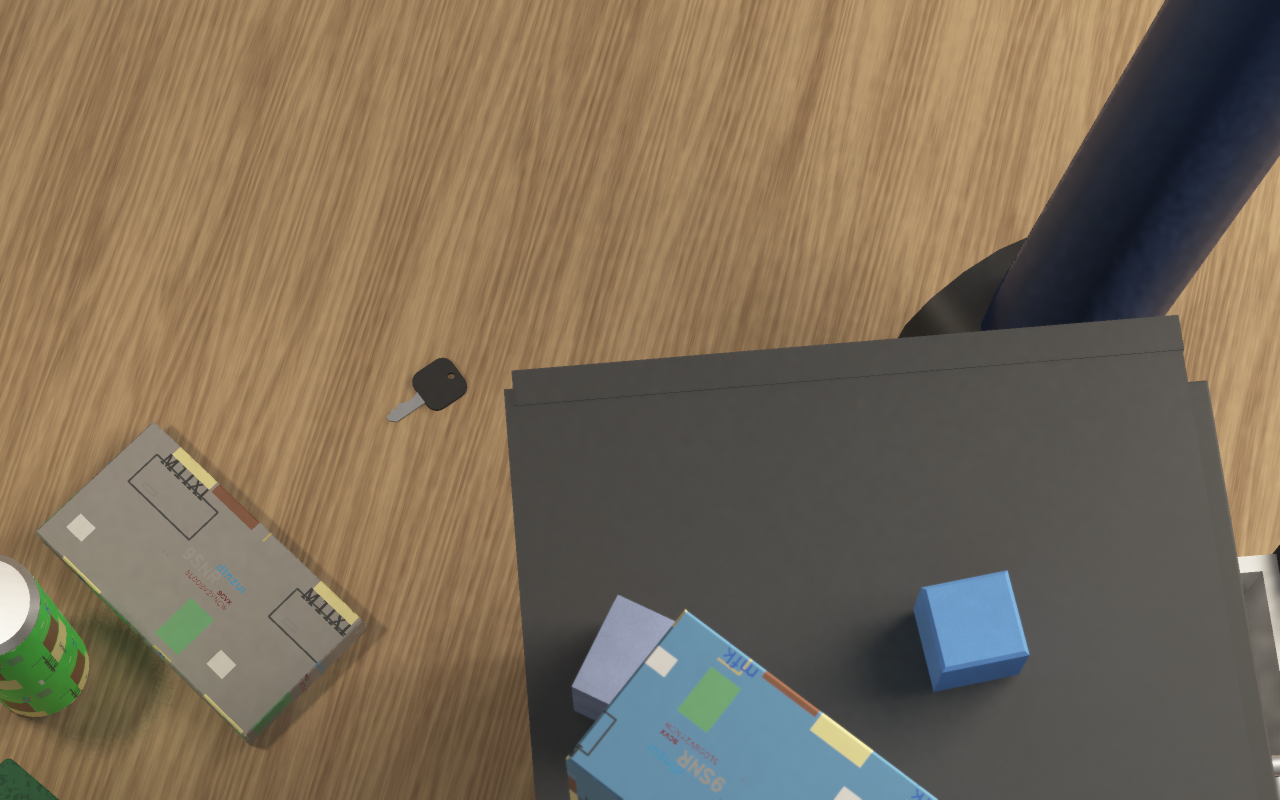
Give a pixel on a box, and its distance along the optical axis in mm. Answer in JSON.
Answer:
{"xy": [202, 582], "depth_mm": 1436}

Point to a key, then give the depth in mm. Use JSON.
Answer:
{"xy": [432, 389], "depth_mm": 1492}

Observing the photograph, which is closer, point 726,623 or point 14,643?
point 726,623

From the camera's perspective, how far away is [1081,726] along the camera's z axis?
39.15 inches

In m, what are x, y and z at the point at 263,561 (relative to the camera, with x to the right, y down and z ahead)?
(-0.201, 0.086, 1.440)

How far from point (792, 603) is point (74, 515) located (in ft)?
1.862

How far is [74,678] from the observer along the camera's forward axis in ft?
4.633

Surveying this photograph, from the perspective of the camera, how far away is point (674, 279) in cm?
151.7

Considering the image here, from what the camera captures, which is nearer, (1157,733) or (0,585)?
(1157,733)

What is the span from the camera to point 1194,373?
59.00 inches

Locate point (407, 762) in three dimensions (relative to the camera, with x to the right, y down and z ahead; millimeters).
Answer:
(-123, 191, 1425)

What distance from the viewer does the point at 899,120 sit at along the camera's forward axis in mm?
1550

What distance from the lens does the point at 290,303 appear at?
1.512 meters

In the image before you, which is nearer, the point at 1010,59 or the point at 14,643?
the point at 14,643

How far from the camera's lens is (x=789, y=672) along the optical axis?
1001 mm

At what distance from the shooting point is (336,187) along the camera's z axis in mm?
1536

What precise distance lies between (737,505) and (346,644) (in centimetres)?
46.6

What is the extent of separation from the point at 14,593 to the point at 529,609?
40.6 centimetres

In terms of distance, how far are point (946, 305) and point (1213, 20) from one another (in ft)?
1.053
